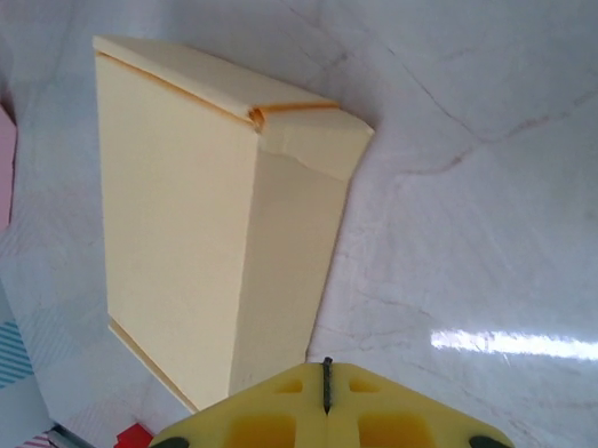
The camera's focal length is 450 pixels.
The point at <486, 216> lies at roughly 13.5 cm from the camera.
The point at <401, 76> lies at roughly 14.2 cm from the camera.
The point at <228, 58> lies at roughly 19.6 cm from the camera.
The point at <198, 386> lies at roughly 20.2 cm from the camera.
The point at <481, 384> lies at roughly 15.2 cm from the camera.
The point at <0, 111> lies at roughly 41.1 cm from the camera.
